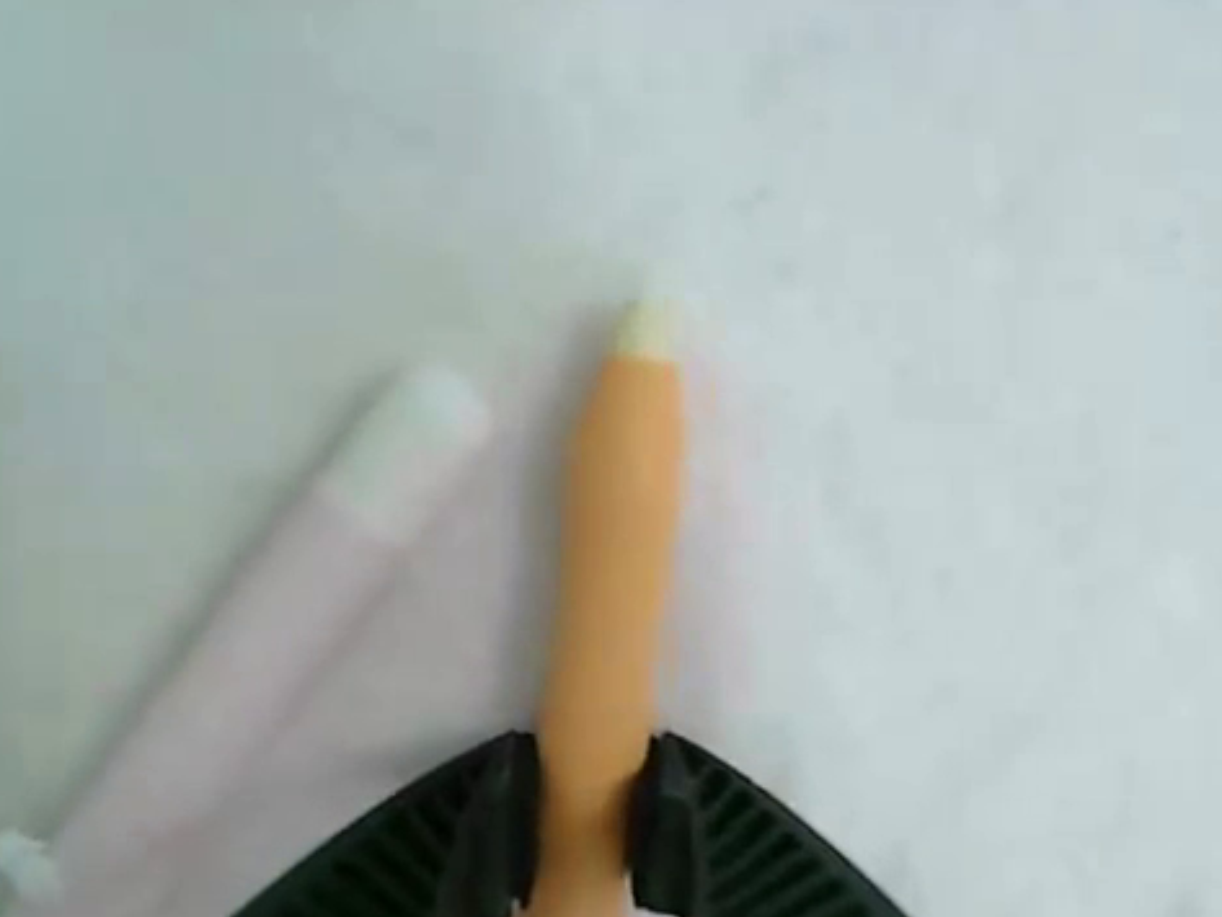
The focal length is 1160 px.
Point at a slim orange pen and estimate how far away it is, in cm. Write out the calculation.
Pixel: (618, 538)
Edge pixels: (541, 755), (641, 764)
Span in the image = sqrt((641 - 541)^2 + (764 - 755)^2) = 100 px
True span: about 1.1 cm
Depth = focal length * true span / span in the image = 1160 * 1.1 / 100 = 12.8 cm
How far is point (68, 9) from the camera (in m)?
0.112
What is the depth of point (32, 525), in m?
0.123
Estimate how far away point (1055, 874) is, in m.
0.131
